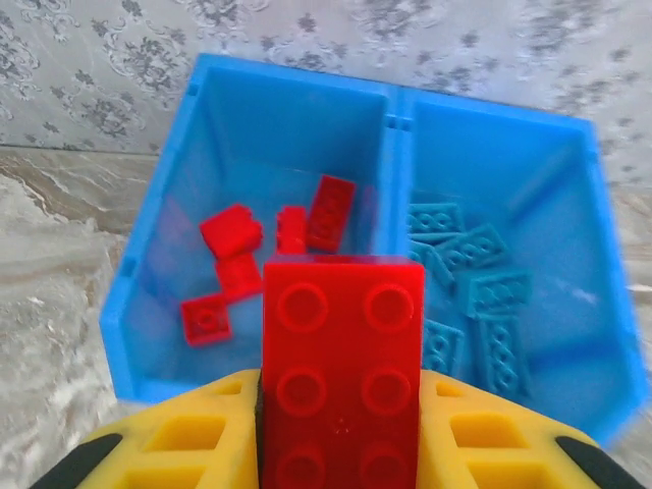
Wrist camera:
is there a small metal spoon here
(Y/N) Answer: N
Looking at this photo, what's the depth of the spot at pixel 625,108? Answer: 343 millimeters
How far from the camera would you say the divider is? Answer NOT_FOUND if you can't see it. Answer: 280 millimeters
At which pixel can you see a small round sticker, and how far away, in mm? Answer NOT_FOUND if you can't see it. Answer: NOT_FOUND
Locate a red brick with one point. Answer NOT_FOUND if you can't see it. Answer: 341,366
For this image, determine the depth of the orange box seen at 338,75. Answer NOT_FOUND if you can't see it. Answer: NOT_FOUND
